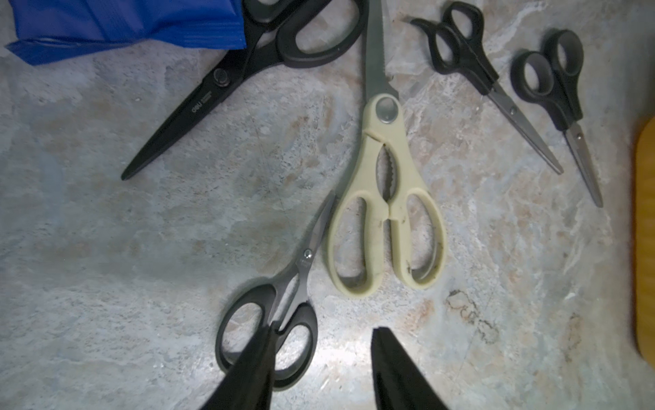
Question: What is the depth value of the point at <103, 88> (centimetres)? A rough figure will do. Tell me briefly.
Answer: Roughly 12 cm from the viewpoint.

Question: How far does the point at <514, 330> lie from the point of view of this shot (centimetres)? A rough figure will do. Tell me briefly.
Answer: I'd say 18 cm.

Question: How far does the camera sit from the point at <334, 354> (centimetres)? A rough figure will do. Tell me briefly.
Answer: 15 cm or so.

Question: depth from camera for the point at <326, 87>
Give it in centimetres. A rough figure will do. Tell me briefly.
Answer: 15 cm, roughly.

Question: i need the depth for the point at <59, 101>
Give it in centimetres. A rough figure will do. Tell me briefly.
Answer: It's 12 cm away.

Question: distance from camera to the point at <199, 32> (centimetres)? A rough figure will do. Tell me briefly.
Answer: I'd estimate 12 cm.

